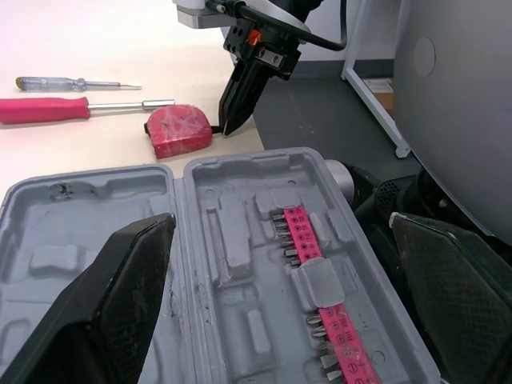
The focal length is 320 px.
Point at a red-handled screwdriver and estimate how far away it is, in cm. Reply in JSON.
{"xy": [17, 111], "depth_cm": 30.3}
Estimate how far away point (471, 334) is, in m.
0.066
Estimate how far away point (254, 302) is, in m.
0.202
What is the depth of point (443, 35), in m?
0.162
